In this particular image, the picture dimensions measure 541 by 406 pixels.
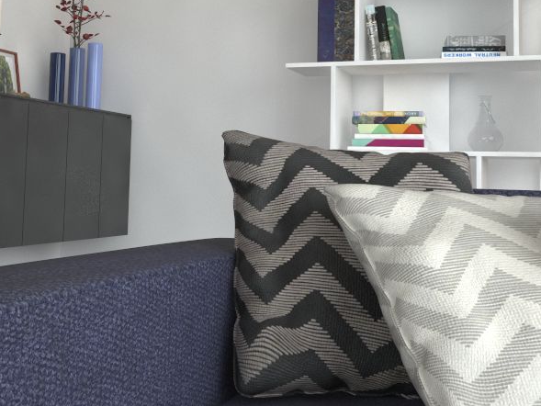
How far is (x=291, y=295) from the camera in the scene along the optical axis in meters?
1.17

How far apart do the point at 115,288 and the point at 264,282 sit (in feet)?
1.04

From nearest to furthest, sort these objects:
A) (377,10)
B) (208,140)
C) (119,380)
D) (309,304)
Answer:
(119,380) → (309,304) → (377,10) → (208,140)

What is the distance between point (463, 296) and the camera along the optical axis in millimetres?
1008

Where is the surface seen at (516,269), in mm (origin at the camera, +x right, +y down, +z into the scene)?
(300, 79, 1042)

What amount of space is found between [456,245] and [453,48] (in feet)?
7.50

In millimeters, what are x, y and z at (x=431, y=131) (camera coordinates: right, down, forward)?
(670, -300, 3444)

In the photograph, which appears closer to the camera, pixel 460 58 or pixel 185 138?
pixel 460 58

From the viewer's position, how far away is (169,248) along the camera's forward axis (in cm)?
118

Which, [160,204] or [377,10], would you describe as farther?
[160,204]

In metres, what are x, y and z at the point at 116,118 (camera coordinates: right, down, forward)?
(-0.73, -0.40, 3.77)

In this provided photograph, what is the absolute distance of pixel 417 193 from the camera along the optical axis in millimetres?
1148

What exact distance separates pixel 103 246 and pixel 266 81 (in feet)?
3.79

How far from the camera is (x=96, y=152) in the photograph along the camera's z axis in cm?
362

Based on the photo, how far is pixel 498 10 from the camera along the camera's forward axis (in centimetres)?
338

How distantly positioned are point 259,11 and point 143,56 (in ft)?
2.07

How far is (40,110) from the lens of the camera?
3.19 meters

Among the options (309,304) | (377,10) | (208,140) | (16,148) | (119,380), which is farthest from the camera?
(208,140)

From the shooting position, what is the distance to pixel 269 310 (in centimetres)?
117

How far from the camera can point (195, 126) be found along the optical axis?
12.6 feet

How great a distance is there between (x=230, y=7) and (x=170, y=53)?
373mm

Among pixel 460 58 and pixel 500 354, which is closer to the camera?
pixel 500 354

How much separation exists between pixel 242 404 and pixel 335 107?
2.26 metres
